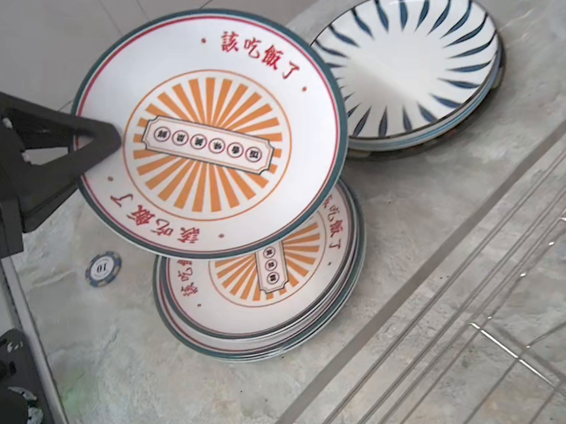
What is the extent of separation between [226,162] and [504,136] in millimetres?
265

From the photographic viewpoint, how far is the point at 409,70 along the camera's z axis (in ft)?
1.526

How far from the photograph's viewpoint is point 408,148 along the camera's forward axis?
41.7 centimetres

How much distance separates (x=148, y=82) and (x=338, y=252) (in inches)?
7.53

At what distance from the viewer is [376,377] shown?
0.326m

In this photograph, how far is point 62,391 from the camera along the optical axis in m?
0.420

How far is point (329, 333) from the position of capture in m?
0.363

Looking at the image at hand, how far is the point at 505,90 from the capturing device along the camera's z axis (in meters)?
0.441

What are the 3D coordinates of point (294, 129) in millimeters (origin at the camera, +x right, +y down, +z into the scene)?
(10, -54, 336)

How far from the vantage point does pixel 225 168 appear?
0.333m

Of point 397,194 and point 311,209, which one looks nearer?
point 311,209

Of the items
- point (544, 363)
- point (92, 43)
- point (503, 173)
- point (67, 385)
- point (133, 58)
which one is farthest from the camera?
point (92, 43)

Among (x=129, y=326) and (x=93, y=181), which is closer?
(x=93, y=181)

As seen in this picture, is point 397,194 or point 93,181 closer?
point 93,181

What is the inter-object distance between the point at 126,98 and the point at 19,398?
25.9 cm

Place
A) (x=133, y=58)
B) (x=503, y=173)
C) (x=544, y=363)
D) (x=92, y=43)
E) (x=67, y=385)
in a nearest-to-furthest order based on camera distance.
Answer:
1. (x=544, y=363)
2. (x=133, y=58)
3. (x=503, y=173)
4. (x=67, y=385)
5. (x=92, y=43)

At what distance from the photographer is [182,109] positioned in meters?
0.351

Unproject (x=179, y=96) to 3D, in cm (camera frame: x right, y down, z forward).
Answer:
(-7.4, -7.6, 35.4)

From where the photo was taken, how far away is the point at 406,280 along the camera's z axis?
1.195 ft

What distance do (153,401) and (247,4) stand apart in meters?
0.504

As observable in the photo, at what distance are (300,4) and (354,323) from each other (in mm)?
499

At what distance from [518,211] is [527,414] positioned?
0.165 metres

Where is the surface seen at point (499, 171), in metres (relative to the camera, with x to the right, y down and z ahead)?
(0.199, -0.033, 0.391)
